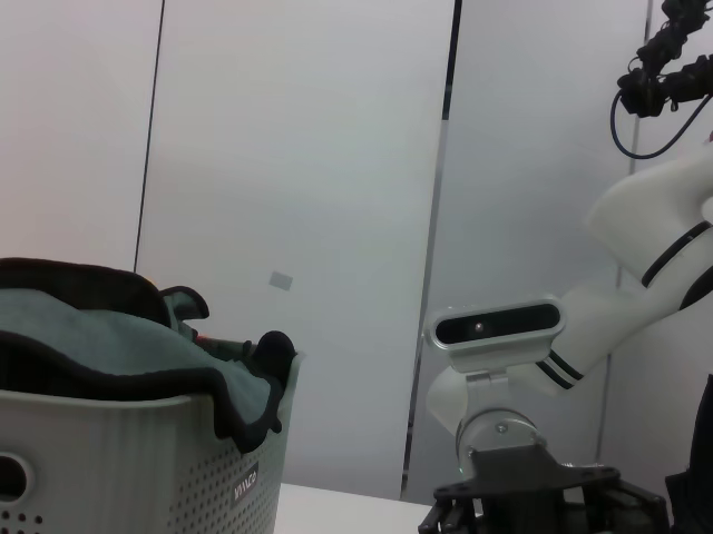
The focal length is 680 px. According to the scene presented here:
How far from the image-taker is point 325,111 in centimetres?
92.9

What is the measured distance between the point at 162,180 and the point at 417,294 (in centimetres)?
38.0

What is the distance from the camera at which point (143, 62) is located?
886 mm

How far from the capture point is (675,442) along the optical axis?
976 mm

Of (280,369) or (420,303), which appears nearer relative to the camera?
(280,369)

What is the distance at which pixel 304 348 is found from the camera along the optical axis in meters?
0.932

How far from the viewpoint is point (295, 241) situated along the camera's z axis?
92.7 cm

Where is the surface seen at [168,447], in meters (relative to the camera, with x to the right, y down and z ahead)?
(-0.110, 0.109, 0.416)

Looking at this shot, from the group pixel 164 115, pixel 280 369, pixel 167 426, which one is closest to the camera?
pixel 167 426

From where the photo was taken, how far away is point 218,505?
49.6 centimetres

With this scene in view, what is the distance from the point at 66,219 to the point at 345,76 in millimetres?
414

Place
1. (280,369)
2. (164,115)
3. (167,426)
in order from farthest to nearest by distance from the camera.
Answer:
(164,115) > (280,369) > (167,426)

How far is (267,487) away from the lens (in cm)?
61.6

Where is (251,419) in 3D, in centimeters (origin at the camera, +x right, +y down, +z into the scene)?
(-6.9, 10.6, 48.1)

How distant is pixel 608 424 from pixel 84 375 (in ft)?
2.544

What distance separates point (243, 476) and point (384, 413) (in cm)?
42.5

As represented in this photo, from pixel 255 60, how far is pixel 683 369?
0.738m

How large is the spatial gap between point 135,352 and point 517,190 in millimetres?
653

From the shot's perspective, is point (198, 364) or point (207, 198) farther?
point (207, 198)

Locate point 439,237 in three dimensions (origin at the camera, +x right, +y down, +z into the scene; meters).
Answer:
(0.127, -0.046, 0.955)

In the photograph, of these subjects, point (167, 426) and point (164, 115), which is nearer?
point (167, 426)

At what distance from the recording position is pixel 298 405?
3.066ft

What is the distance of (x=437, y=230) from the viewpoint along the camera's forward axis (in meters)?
0.954
